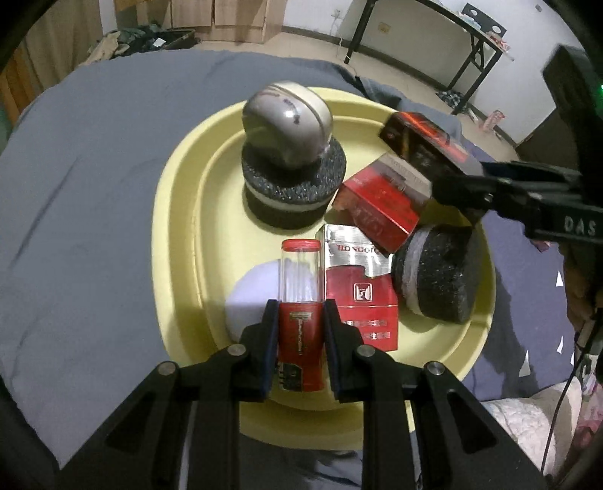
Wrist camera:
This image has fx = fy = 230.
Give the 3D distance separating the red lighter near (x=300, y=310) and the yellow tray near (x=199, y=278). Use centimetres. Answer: I'd say 6.1cm.
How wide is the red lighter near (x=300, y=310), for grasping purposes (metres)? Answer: Just about 0.021m.
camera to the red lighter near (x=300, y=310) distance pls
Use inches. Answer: Looks like 4.2in.
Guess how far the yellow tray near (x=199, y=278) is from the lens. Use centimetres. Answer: 12.3cm, roughly.
